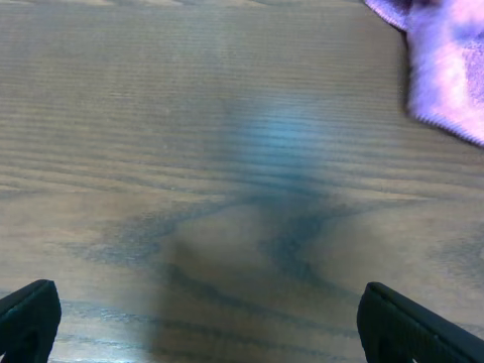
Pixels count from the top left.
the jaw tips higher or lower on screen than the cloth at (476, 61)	lower
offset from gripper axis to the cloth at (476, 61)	210 millimetres to the right, then 46 millimetres up
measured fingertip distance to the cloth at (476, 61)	292 millimetres
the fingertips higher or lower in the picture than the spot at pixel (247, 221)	lower
